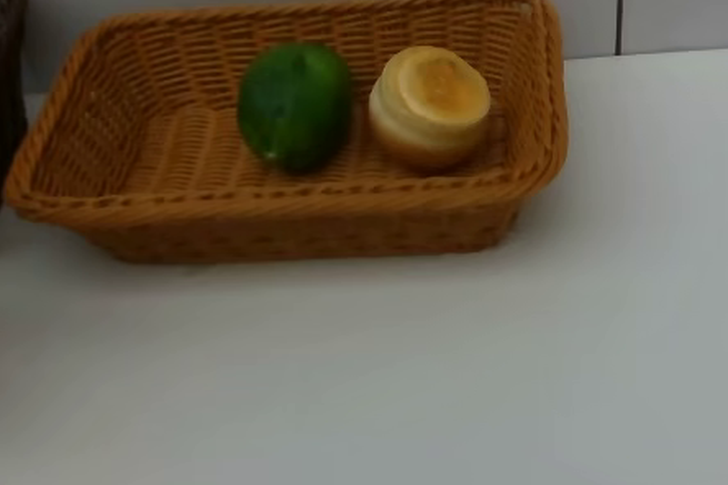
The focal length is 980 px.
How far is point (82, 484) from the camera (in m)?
0.47
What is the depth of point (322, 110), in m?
0.56
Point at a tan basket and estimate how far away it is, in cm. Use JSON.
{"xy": [133, 159], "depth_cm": 62.0}
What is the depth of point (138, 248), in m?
0.54
